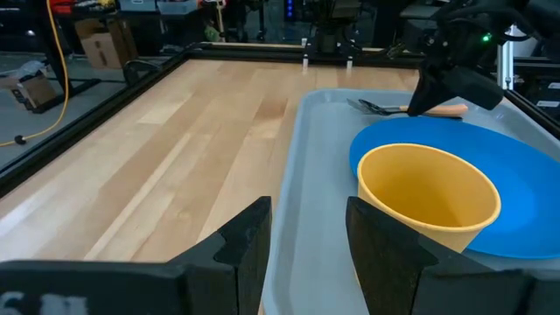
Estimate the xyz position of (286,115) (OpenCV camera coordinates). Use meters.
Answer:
(0.007, -0.074, 0.479)

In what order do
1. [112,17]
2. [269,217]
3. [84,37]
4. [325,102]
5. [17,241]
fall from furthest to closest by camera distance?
[84,37], [112,17], [325,102], [17,241], [269,217]

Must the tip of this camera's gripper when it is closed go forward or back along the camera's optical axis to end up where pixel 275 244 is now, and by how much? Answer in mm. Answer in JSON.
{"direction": "forward", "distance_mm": 117}

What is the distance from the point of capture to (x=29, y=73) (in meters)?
2.647

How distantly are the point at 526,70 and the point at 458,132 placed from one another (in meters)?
0.492

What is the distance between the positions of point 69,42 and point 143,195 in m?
4.292

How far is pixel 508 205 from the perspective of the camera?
0.296 meters

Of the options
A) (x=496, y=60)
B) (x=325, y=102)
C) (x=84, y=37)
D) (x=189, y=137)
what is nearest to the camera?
(x=189, y=137)

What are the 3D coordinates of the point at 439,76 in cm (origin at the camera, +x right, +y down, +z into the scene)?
(21.7, -11.5, 38.8)

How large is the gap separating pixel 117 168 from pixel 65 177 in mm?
59

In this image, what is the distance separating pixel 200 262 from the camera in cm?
6.0

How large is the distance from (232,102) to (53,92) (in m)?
3.294

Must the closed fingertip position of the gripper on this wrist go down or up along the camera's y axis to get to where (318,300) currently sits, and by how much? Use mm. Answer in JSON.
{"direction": "down", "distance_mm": 89}

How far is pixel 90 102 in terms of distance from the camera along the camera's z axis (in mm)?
2871

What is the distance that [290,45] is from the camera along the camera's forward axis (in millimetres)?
767

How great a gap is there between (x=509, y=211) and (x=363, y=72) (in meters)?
0.457

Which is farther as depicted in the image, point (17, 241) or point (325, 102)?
point (325, 102)

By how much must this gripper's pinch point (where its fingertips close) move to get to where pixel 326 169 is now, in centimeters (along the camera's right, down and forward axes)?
(4.5, -0.7, 24.5)

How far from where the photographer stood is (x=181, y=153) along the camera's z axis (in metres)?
0.384

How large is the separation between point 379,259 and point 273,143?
339mm

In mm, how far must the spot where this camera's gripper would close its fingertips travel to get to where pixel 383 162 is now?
113

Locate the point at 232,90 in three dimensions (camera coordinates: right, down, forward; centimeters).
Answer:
(-10.1, -14.0, 57.1)

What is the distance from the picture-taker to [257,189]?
323mm

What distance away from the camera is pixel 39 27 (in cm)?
239.0

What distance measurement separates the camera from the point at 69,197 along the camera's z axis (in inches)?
12.29

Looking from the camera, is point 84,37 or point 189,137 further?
point 84,37

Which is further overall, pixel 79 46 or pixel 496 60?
pixel 79 46
